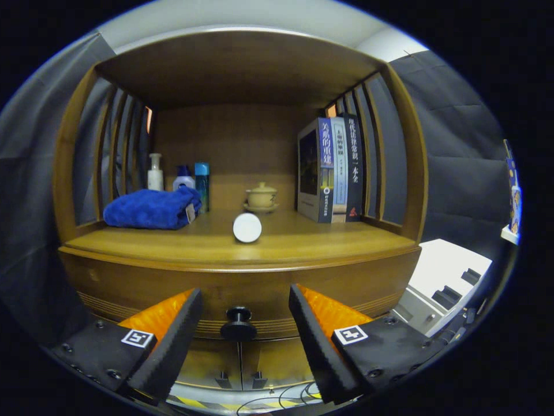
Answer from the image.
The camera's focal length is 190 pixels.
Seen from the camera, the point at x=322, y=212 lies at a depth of 46 cm.
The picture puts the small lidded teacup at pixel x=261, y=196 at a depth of 55 cm.
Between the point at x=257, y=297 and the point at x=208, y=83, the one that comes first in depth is the point at x=257, y=297.
